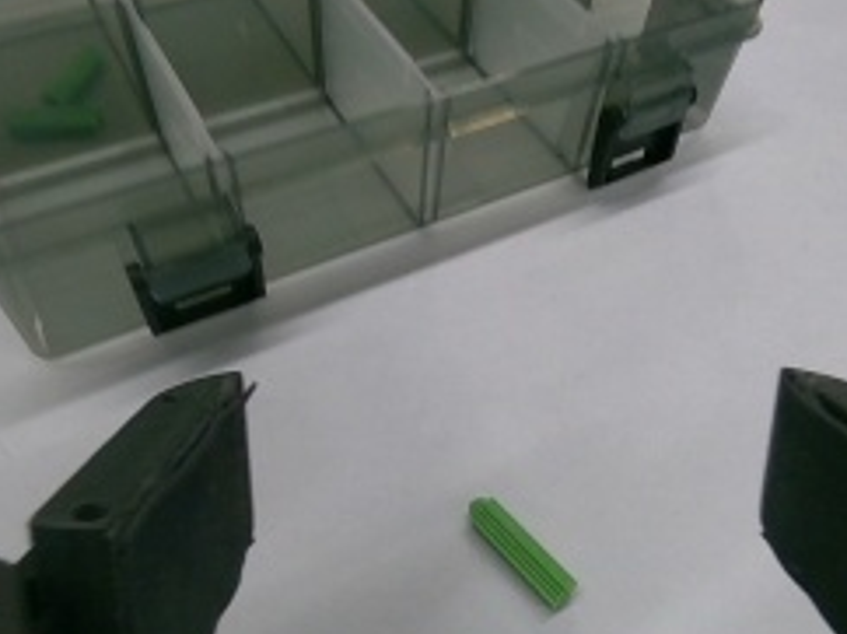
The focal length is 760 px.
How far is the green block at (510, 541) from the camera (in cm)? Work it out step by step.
True size ≈ 2.6 cm
Edge pixels: (473, 503), (569, 600)
Size in the image = √((569 - 473)² + (600 - 503)²) = 136 px
Depth = focal length · true size / size in the image = 760 · 2.6 / 136 = 14.5 cm
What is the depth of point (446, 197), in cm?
18.8
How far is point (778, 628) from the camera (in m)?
0.144
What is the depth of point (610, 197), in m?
0.207
